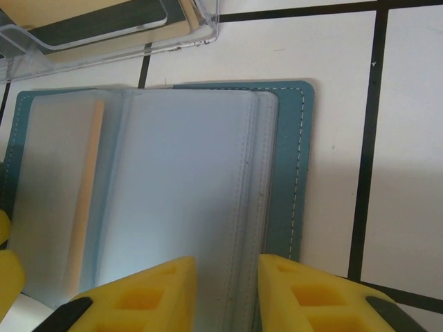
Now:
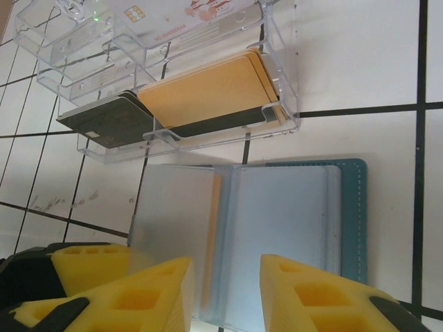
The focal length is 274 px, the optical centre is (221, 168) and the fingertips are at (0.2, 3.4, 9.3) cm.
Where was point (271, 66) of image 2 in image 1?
out of view
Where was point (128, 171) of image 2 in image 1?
out of view
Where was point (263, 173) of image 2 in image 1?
[166, 99]
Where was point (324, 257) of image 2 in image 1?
[244, 221]
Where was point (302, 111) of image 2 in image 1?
[223, 13]
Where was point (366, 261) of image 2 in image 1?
[302, 227]
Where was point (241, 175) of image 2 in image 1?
[135, 101]
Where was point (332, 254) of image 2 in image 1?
[255, 219]
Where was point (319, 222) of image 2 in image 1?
[240, 172]
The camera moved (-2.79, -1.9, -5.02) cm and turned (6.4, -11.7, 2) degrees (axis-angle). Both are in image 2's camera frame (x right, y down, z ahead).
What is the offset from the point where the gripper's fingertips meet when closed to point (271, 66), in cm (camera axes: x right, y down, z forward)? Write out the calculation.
Match in image 1: out of view, so can't triangulate
Depth ≈ 15.3 cm
Right of the camera = (x - centre x) × depth / focal length = (271 - 221) × 15.3 / 274 = 2.8 cm
Down from the camera = (y - centre y) × depth / focal length = (66 - 168) × 15.3 / 274 = -5.7 cm
Offset = (right, down, depth) - fingertips = (2.8, -5.7, 15.3) - (0.2, 3.4, 9.3) = (2.6, -9.1, 6.0) cm
Would the fingertips close on that exact spot? no
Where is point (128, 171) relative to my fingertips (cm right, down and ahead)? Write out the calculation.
Match in image 1: out of view, so can't triangulate
Depth ≈ 25.3 cm
Right of the camera = (x - centre x) × depth / focal length = (128 - 221) × 25.3 / 274 = -8.6 cm
Down from the camera = (y - centre y) × depth / focal length = (171 - 168) × 25.3 / 274 = 0.3 cm
Offset = (right, down, depth) - fingertips = (-8.6, 0.3, 25.3) - (0.2, 3.4, 9.3) = (-8.8, -3.1, 16.0) cm
Would the fingertips close on that exact spot? no
